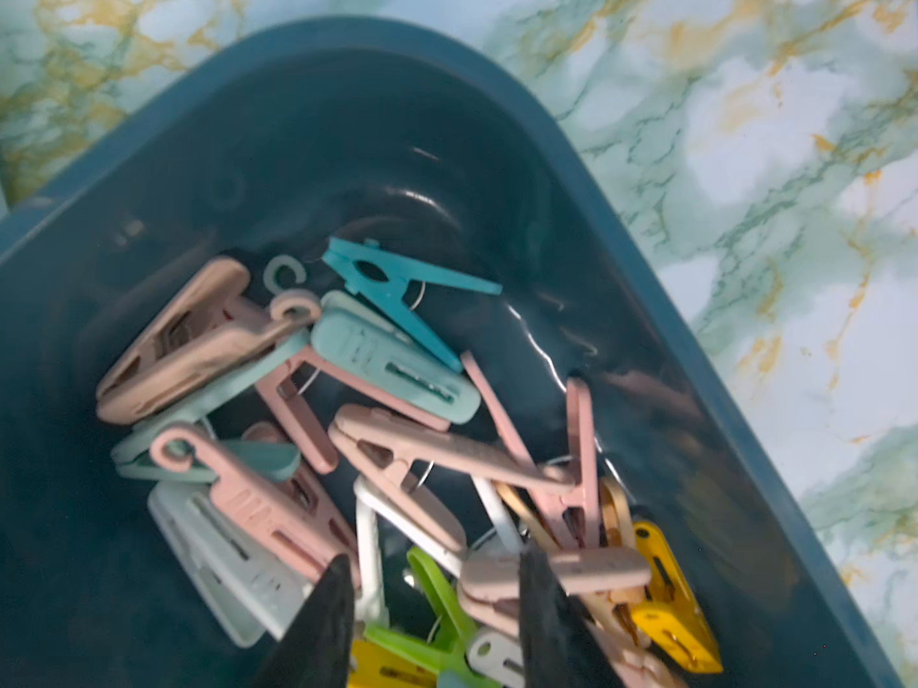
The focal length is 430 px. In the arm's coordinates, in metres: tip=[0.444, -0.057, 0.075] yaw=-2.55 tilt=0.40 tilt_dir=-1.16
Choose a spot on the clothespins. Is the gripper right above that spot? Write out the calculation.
Clothespins: pixel (404, 448)
Going straight down, the gripper lands at: (416, 490)
Gap right in the picture ≈ -0.004 m
Gap up in the picture ≈ 0.015 m
Picture right, in the arm's axes = (cos(yaw), sin(yaw)) = (cos(-2.55), sin(-2.55)) = (-0.830, -0.558)
Picture up, in the arm's axes = (-sin(yaw), cos(yaw)) = (0.558, -0.830)
Move = gap right × picture right + gap up × picture up = -0.004 × (-0.830, -0.558) + 0.015 × (0.558, -0.830) = (0.012, -0.010) m
New position = tip + move = (0.444, -0.057) + (0.012, -0.010) = (0.456, -0.067) m
Distance to move = √(0.012² + (-0.010)²) = 0.016 m
Lined up (within 0.02 m)? 0.016 < 0.02, so yes
